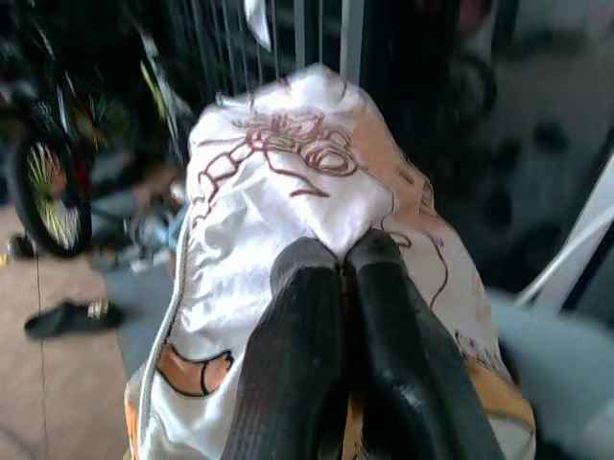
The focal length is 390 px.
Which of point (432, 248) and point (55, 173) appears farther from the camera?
point (55, 173)

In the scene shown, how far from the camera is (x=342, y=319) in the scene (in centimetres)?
6.4

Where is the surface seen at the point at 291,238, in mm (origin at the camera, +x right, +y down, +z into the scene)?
(-4, 4, 109)

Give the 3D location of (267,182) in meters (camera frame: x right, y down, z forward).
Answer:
(-0.013, -0.014, 0.125)

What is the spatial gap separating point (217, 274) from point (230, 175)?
37 mm

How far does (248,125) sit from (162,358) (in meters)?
0.103

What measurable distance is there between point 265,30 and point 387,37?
395 millimetres

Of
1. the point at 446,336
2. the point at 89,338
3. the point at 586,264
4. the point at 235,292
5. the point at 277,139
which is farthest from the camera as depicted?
the point at 89,338

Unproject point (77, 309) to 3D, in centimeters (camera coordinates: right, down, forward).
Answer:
(-61.7, 22.7, 104.1)

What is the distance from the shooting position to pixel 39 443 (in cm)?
86.6

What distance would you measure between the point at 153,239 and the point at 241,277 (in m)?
1.231

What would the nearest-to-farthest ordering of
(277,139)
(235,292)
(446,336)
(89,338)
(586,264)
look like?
1. (446,336)
2. (235,292)
3. (277,139)
4. (586,264)
5. (89,338)

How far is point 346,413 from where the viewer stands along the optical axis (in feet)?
0.201

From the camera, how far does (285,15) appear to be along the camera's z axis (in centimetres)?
103.5

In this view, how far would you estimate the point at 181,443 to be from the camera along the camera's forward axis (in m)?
0.094

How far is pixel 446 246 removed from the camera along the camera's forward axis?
0.429ft

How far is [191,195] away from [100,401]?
38.89 inches

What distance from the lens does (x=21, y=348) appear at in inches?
40.87

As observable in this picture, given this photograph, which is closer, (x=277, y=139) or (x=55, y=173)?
(x=277, y=139)

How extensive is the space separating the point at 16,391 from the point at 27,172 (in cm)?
56.0

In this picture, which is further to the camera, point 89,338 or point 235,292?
point 89,338

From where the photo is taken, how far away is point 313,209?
0.106m

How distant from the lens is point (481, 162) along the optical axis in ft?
2.966
